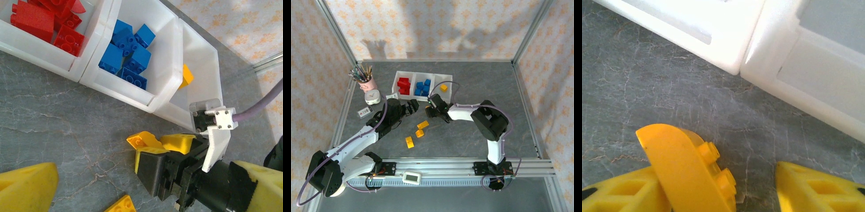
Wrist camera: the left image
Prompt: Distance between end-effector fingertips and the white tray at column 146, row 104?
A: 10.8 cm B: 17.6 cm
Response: B

